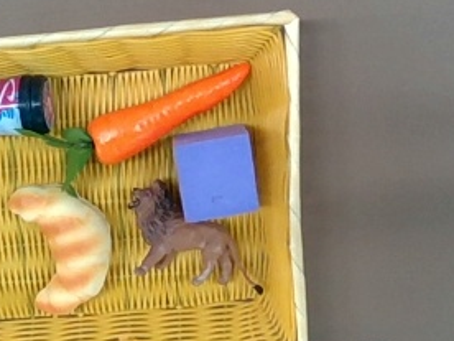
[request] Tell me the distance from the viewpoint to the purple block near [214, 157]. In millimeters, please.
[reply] 492 millimeters
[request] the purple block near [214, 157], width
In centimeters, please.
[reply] 6.0 centimeters
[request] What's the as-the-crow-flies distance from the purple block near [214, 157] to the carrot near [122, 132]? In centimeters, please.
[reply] 7.7 centimeters
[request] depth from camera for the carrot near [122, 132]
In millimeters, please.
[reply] 507 millimeters
